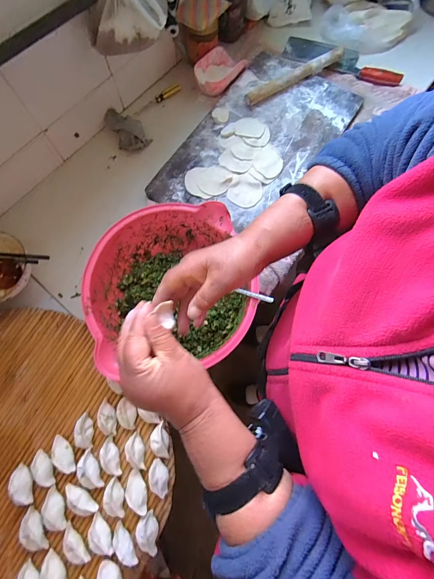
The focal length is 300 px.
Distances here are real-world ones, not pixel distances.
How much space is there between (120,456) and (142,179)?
540 millimetres

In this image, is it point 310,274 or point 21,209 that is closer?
point 310,274

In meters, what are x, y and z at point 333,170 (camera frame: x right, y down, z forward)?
(0.135, -0.141, 0.342)

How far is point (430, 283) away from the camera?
0.219 m

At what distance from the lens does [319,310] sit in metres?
0.277

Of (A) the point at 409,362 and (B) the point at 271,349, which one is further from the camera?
(B) the point at 271,349

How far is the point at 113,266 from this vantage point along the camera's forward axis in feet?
1.819

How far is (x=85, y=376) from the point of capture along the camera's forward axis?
53.0 cm

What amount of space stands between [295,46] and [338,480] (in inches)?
38.97

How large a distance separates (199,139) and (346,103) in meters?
0.376

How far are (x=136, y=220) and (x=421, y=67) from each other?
2.835ft

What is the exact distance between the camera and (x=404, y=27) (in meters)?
0.794

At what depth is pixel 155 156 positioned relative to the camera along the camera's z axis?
0.676m

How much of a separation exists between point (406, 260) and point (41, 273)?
24.01 inches

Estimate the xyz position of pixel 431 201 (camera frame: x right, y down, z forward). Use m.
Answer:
(0.159, -0.067, 0.223)

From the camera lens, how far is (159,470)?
488mm

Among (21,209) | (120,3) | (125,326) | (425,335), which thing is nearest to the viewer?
(425,335)

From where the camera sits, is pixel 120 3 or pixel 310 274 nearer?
pixel 310 274

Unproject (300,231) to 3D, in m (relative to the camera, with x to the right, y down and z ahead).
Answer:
(0.094, -0.069, 0.337)

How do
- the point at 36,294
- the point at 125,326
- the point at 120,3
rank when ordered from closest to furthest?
the point at 125,326
the point at 120,3
the point at 36,294

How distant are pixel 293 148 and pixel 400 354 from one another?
1.875 feet

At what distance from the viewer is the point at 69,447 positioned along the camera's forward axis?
492 millimetres

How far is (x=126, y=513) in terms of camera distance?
489 mm
